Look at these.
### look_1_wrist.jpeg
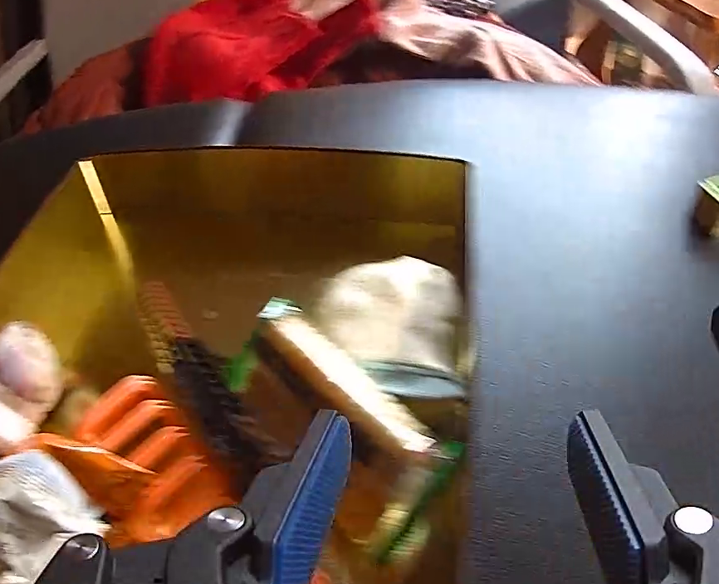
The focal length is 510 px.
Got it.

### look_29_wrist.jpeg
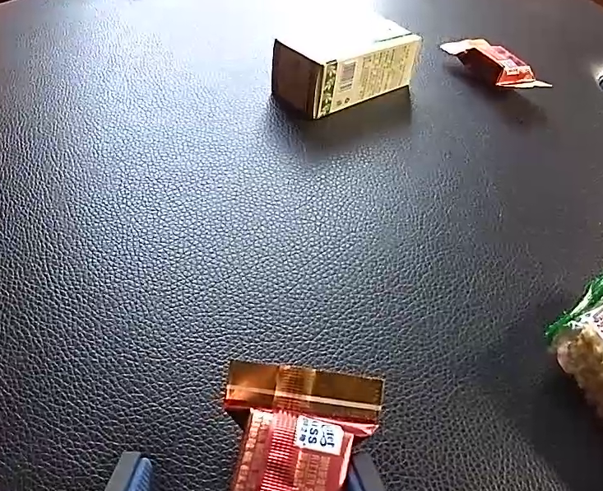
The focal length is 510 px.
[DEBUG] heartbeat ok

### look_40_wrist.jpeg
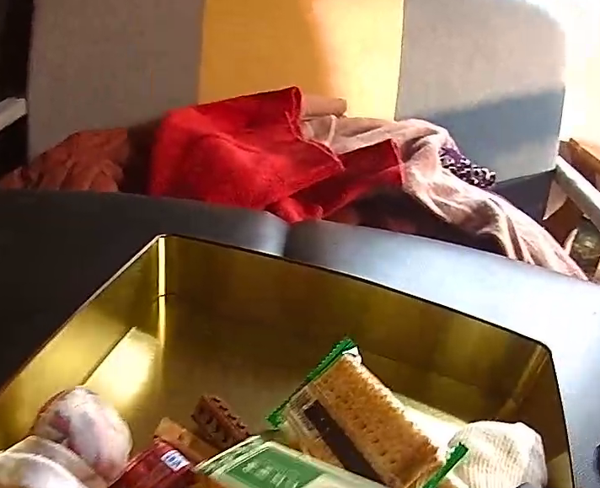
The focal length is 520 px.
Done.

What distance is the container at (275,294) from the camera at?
34.7 cm
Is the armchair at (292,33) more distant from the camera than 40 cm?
yes
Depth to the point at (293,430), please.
21.8 cm
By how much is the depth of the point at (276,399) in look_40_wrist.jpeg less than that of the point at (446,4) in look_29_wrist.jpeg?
7.2 cm
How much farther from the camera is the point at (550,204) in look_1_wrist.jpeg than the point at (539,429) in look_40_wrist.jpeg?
7.4 cm
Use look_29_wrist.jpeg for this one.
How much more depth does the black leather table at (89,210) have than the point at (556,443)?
3.9 cm
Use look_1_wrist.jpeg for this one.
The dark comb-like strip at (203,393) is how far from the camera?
20.5 cm
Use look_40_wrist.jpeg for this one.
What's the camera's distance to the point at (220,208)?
53.2 cm
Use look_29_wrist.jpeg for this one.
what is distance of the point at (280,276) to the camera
16.6 cm
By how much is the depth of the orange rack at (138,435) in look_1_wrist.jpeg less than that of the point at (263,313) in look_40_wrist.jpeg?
15.4 cm
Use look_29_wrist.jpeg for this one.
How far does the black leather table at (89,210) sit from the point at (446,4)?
33.1 cm
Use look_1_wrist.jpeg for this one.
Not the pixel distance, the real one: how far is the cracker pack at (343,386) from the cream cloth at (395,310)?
4.8 cm
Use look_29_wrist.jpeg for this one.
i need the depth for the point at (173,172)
19.4 cm
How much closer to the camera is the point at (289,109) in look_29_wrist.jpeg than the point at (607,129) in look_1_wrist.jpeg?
18.4 cm
